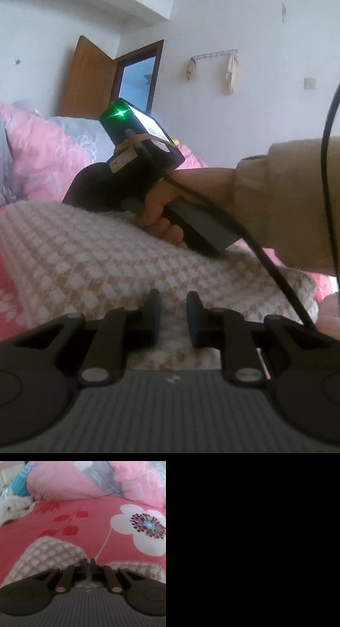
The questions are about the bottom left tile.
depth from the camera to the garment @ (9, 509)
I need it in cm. Roughly 35.0 centimetres
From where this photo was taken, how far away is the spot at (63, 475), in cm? Roughly 31.9 centimetres
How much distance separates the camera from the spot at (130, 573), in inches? Roughly 3.0 inches
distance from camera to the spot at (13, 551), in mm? Roughly 221 millimetres
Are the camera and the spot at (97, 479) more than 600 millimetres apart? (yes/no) No
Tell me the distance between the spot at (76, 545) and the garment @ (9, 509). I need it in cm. Roughly 41.5 centimetres
